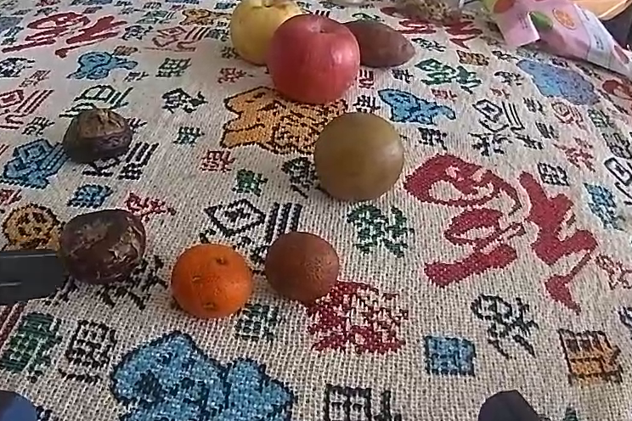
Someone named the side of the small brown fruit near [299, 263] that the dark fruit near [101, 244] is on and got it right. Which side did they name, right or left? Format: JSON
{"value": "left"}

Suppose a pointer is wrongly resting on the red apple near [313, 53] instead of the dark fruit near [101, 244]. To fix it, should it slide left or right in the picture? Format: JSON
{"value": "left"}

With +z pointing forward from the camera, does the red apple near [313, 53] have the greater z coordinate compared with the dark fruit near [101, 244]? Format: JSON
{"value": "yes"}

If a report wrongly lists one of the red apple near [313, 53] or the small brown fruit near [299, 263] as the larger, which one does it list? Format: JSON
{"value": "the small brown fruit"}

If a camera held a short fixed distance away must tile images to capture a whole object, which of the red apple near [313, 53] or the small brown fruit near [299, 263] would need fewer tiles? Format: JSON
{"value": "the small brown fruit"}

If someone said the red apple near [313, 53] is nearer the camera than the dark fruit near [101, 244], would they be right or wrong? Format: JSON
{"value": "wrong"}

